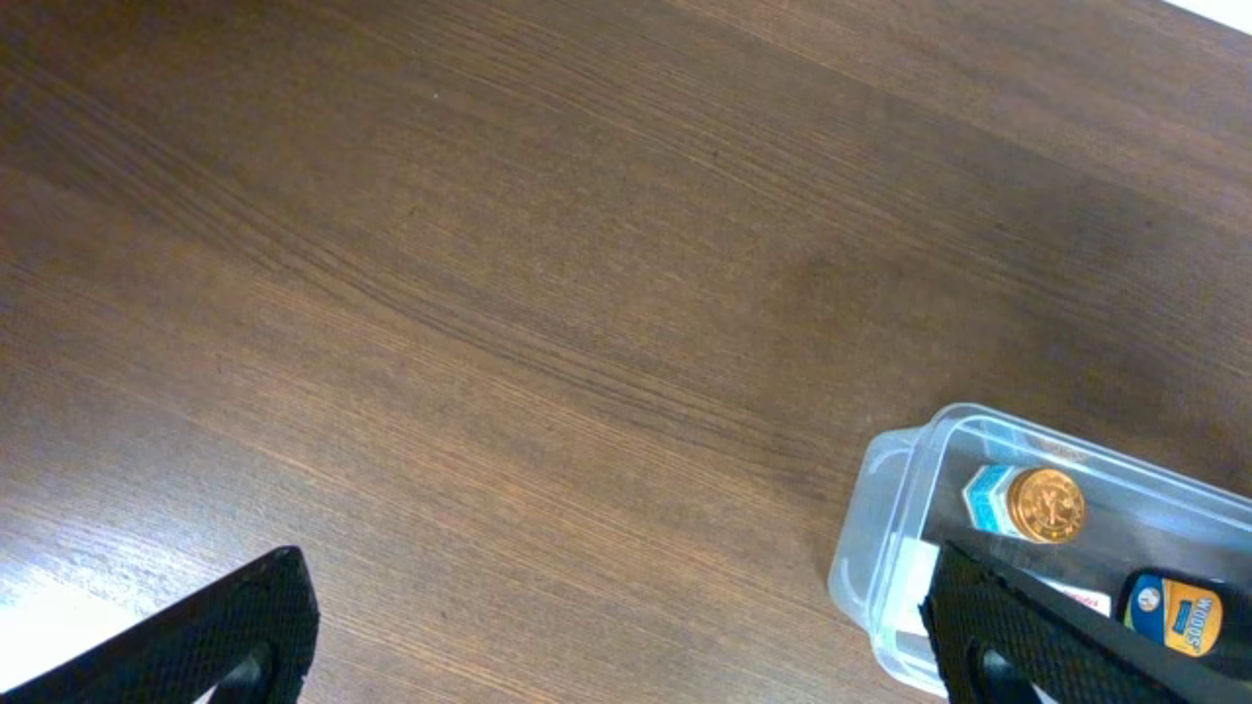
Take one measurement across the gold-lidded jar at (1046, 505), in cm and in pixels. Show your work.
Actual size ~ 4.2 cm
Edge pixels: (1008, 505), (1084, 505)
Size in pixels = 1084 - 1008 = 76 px
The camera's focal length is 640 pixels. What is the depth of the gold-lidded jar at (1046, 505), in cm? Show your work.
Depth = focal length * actual size / size in pixels = 640 * 4.2 / 76 = 35.4 cm
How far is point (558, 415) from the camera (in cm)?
39.2
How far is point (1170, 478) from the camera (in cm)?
29.7
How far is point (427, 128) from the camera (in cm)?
41.4
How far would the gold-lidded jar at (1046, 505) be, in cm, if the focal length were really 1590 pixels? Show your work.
Depth = focal length * actual size / size in pixels = 1590 * 4.2 / 76 = 87.9 cm
